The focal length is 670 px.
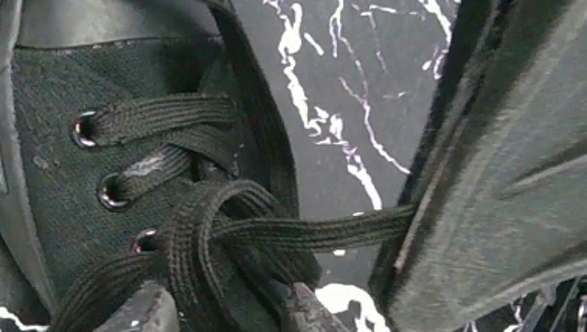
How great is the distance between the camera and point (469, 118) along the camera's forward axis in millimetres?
128

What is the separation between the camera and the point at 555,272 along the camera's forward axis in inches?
5.40

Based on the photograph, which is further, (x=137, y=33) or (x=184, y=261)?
(x=137, y=33)

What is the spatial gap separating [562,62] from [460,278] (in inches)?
1.74

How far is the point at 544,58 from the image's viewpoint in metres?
0.116

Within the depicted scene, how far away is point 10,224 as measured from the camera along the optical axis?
0.168 metres

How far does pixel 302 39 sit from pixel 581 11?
0.554ft

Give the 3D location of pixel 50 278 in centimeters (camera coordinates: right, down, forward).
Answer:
(-6.0, 2.8, 16.0)

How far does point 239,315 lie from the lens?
0.162 m

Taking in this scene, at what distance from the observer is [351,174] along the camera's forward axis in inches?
11.19

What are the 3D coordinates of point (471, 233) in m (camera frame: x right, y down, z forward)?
(0.034, 0.013, 0.132)

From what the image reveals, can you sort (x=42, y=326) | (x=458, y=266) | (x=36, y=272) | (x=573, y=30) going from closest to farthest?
(x=573, y=30), (x=458, y=266), (x=36, y=272), (x=42, y=326)

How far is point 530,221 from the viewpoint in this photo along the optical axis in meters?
0.135

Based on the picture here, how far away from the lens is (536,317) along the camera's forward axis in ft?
1.236

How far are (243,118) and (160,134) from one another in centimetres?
3.2

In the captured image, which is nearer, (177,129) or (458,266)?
(458,266)

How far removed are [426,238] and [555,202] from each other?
0.026m

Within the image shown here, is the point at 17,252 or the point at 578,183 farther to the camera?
the point at 17,252

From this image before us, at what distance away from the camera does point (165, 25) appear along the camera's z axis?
174mm

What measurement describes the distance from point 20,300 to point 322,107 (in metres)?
0.142

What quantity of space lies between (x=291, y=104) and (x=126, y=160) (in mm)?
113

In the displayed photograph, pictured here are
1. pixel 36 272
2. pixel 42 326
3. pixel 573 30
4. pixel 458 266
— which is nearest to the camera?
pixel 573 30

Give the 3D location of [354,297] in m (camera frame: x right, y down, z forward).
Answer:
(0.025, 0.055, 0.279)
